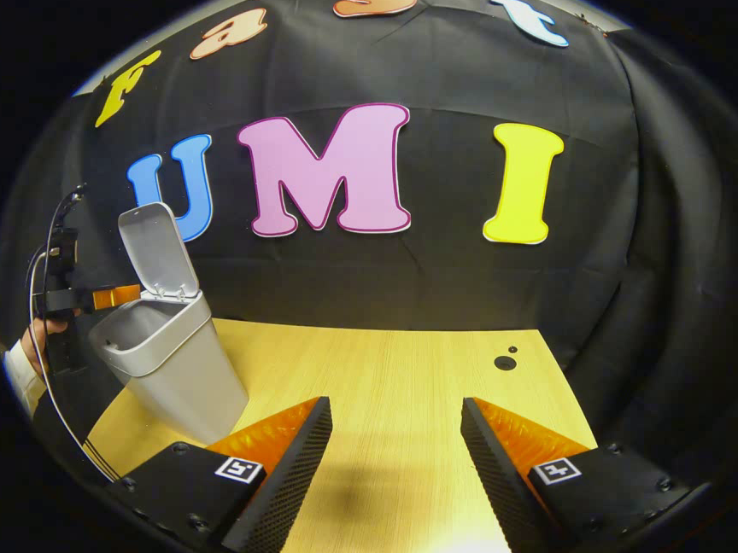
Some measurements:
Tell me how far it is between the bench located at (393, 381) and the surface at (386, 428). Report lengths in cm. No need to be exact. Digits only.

11

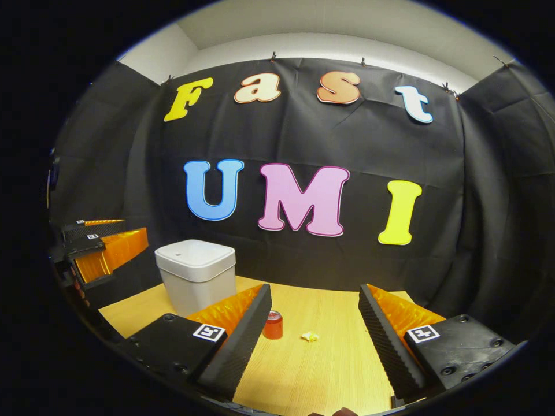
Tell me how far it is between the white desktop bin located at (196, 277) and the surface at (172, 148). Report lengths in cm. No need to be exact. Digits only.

72

